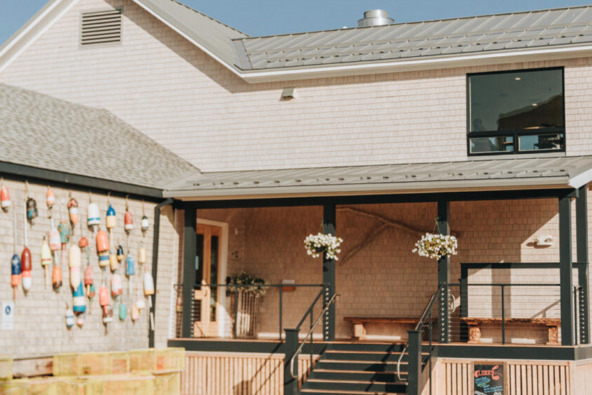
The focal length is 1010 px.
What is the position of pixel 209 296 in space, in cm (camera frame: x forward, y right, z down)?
(2097, -179, 204)

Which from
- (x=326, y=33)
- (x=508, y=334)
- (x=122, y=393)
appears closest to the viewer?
(x=122, y=393)

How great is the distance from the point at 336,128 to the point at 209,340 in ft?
16.8

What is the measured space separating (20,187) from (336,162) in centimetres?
704

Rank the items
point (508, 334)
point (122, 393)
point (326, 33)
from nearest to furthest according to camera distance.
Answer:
1. point (122, 393)
2. point (508, 334)
3. point (326, 33)

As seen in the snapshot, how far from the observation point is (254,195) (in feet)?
61.6

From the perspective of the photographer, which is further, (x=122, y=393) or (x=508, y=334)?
(x=508, y=334)

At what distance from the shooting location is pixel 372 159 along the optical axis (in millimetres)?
20360

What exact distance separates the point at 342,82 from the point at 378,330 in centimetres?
513

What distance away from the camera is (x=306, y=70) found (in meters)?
20.8

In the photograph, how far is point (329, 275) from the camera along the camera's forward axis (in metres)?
18.2

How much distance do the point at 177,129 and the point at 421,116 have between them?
216 inches

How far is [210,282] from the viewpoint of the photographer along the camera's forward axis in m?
21.5

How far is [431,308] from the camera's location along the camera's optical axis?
1957 centimetres

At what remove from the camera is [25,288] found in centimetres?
1580

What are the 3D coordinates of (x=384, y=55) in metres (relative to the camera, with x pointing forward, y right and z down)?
(20.39, 1.80, -2.88)

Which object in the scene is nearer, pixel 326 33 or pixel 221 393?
pixel 221 393

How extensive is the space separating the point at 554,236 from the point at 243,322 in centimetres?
684

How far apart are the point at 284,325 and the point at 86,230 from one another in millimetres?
5672

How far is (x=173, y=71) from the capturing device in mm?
22314

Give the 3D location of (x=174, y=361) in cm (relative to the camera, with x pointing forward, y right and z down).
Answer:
(1826, -217, 294)

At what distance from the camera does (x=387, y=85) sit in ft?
67.0
